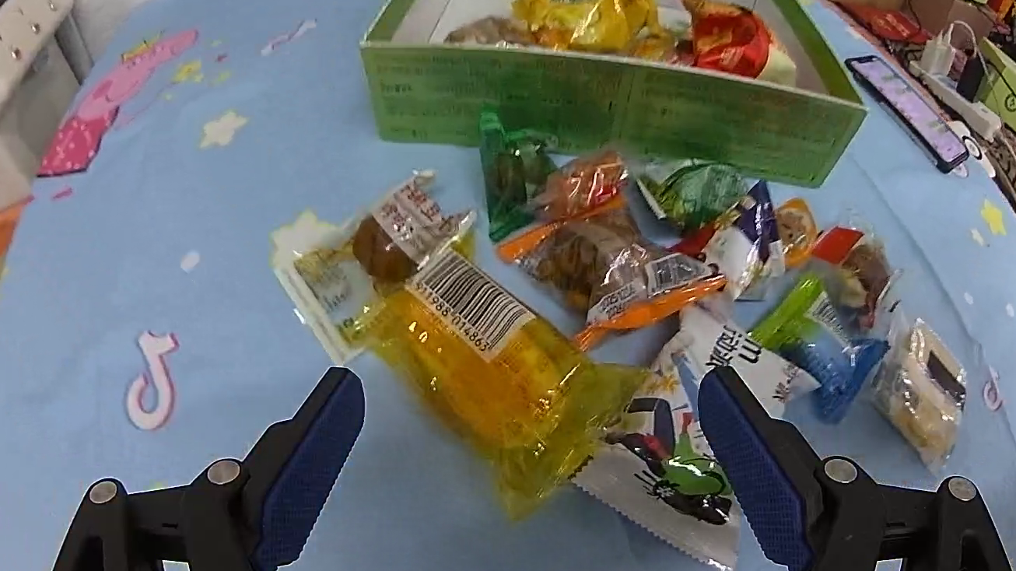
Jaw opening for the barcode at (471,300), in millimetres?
Around 22 mm.

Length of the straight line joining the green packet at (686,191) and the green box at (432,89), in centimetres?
Around 13.9 cm.

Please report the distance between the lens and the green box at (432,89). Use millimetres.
Around 240 mm.

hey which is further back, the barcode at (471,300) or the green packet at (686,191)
The green packet.

